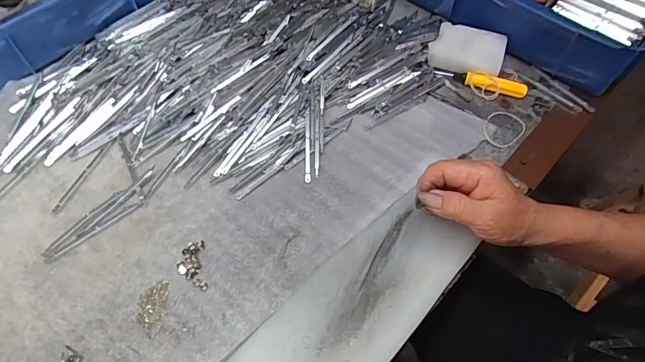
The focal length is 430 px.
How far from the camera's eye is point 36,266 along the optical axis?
38.0 cm

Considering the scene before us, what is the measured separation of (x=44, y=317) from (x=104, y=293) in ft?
0.160

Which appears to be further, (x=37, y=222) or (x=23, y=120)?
(x=23, y=120)

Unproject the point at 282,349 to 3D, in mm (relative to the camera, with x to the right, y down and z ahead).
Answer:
(-32, 134, 339)

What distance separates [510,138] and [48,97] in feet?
1.621

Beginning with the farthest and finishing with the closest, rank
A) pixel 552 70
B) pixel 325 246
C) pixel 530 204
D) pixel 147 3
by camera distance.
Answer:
1. pixel 147 3
2. pixel 552 70
3. pixel 325 246
4. pixel 530 204

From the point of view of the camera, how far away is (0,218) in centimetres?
40.5

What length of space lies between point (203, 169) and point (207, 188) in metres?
0.022

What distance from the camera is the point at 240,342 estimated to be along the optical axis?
347mm

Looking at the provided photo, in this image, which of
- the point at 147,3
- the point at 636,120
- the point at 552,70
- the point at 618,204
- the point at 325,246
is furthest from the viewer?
the point at 636,120

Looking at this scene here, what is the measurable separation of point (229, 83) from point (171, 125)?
76 millimetres

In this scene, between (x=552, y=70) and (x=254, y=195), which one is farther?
(x=552, y=70)

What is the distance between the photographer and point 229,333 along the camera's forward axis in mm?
352

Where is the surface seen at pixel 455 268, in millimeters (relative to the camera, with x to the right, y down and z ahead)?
(116, 76, 371)

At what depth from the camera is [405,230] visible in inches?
15.38

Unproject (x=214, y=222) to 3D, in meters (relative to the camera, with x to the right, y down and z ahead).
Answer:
(-0.103, 0.040, 0.407)

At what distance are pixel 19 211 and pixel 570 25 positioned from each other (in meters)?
0.568

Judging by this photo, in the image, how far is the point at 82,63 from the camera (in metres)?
0.486

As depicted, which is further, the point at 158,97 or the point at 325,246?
the point at 158,97

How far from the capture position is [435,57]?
1.628ft

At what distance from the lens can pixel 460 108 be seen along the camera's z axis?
47.6 centimetres

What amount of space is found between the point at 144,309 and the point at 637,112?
4.244 feet

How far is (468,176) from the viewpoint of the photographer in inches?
13.38
